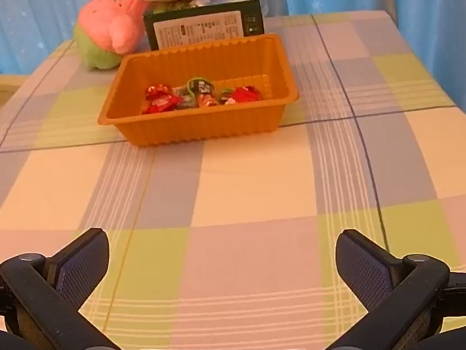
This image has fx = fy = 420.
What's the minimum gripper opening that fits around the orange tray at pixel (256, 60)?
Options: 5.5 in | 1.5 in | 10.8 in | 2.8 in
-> 10.8 in
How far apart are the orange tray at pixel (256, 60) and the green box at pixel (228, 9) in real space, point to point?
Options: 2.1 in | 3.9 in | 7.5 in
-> 3.9 in
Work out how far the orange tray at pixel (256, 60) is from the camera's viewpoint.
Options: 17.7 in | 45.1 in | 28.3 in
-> 28.3 in
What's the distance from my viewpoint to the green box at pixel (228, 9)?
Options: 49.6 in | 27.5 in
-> 27.5 in
